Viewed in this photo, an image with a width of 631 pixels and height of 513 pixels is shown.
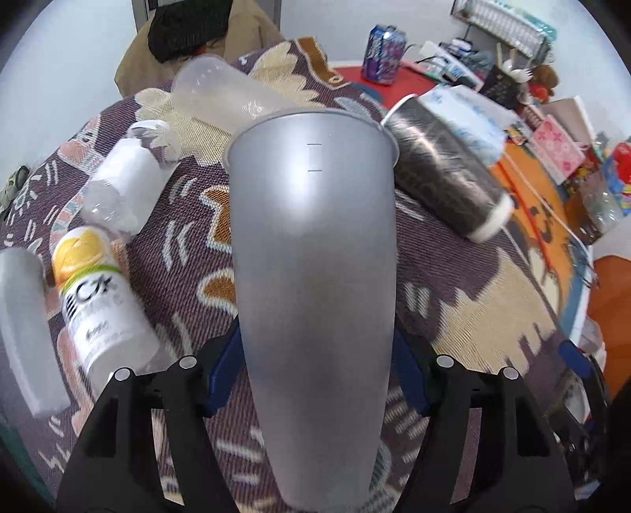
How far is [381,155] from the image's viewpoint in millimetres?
85

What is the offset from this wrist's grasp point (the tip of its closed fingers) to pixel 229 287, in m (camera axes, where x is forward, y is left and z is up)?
(0.042, 0.064, 0.009)

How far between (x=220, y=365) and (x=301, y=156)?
7.7cm

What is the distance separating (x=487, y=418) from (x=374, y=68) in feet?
1.540

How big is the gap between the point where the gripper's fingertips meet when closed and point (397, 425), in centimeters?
11.1

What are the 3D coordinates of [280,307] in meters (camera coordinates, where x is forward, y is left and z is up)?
(0.078, 0.012, -0.018)

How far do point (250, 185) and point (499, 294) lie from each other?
243 mm

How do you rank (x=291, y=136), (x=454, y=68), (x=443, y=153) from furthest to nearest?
1. (x=454, y=68)
2. (x=443, y=153)
3. (x=291, y=136)

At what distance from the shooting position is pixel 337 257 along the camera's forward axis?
3.02 inches

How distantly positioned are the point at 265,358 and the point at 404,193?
20.9 cm

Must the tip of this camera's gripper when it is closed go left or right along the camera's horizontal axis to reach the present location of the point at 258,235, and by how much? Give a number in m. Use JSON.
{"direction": "left", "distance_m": 0.019}

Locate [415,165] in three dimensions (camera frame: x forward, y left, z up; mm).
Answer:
(179, -82, 72)

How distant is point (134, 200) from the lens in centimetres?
15.6

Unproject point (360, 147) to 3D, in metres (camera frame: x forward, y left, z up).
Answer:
(0.079, -0.016, 0.037)

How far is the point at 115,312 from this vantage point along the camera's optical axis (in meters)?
0.106

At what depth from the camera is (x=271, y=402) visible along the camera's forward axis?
8.0cm

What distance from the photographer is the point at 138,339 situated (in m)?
0.107

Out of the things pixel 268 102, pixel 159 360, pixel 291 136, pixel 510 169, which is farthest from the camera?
pixel 510 169

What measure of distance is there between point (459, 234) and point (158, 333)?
0.284m

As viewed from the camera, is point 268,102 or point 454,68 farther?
point 454,68

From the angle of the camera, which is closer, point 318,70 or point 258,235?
point 258,235

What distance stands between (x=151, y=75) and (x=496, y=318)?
1024 mm

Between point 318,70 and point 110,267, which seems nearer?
point 110,267

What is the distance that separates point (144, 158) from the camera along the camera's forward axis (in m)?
0.153

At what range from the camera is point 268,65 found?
28.4cm

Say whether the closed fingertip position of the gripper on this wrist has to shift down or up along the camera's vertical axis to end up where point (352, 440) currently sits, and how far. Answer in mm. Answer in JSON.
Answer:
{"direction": "down", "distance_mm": 44}

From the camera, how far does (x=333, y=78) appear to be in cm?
32.6
